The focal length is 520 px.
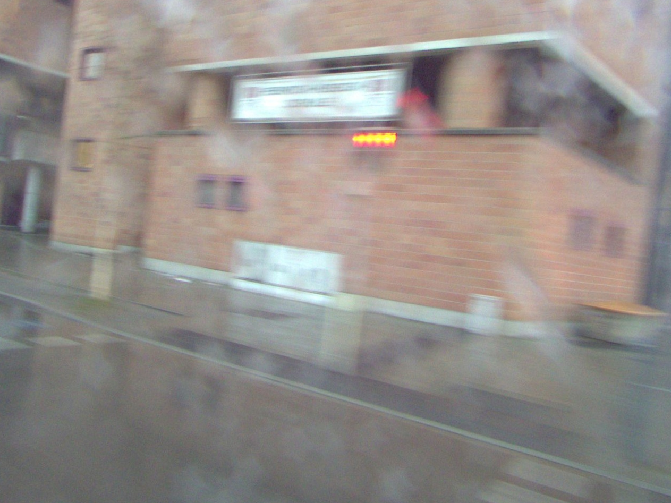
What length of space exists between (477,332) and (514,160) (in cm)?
379

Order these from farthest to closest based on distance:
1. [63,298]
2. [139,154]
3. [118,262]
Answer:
[139,154] > [118,262] > [63,298]

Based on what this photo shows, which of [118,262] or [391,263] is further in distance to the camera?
[118,262]

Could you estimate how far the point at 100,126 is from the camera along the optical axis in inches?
765

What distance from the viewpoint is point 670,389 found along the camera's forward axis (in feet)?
15.8

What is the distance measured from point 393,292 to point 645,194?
922 centimetres

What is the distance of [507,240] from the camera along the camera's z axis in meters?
11.9

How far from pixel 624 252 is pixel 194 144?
1352 centimetres

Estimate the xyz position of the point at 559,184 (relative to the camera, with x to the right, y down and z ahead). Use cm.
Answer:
(524, -151, 1247)

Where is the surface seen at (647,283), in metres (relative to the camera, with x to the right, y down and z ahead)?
(10.33, 1.03, 17.72)

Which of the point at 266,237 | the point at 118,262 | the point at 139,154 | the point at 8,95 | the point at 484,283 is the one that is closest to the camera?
the point at 484,283

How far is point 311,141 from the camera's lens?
47.5 ft

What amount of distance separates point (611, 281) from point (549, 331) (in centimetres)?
392

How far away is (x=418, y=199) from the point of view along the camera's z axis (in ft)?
42.4

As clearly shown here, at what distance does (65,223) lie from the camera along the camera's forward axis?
1979cm

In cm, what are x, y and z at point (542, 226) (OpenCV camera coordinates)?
(470, -55, 1207)

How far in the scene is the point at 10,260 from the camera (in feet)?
53.0

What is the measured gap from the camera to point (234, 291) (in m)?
15.2

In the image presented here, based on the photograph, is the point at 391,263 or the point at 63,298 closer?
the point at 63,298

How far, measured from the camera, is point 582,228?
14.0 m

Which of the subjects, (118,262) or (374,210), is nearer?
(374,210)

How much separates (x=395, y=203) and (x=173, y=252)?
25.5ft

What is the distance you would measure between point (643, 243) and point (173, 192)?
15012 mm
